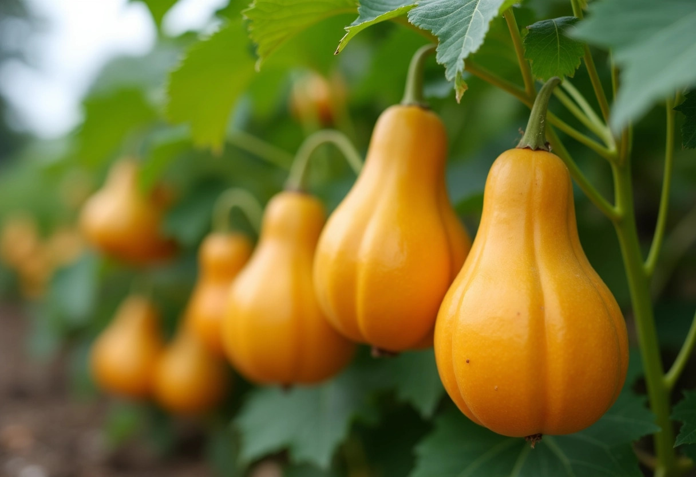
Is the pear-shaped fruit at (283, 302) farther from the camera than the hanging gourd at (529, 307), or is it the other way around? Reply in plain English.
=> Between the pear-shaped fruit at (283, 302) and the hanging gourd at (529, 307), the one lying at greater depth is the pear-shaped fruit.
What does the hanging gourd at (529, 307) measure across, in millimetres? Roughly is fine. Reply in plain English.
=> Edge to edge, the hanging gourd at (529, 307) spans 106 mm.
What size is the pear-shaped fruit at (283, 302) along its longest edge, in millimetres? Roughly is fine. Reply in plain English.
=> Tip to tip, the pear-shaped fruit at (283, 302) measures about 162 mm.
